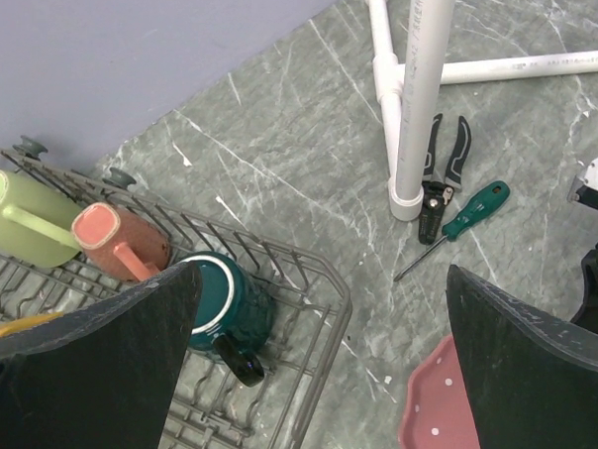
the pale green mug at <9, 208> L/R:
left
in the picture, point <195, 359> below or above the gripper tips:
below
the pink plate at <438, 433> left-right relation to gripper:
right
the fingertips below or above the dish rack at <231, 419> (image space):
above
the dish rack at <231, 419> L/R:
left
